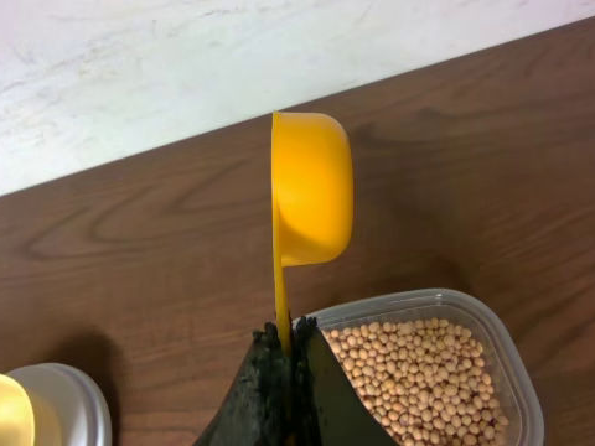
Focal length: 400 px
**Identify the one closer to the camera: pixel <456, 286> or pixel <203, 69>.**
Pixel <456, 286>

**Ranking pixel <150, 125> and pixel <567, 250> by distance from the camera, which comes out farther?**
Pixel <150, 125>

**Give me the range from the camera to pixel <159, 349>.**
About 37.1 cm

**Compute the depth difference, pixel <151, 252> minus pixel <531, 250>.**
About 7.9 cm

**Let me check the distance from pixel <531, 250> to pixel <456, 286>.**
About 7.1 cm

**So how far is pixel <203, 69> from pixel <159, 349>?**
About 29.8 cm

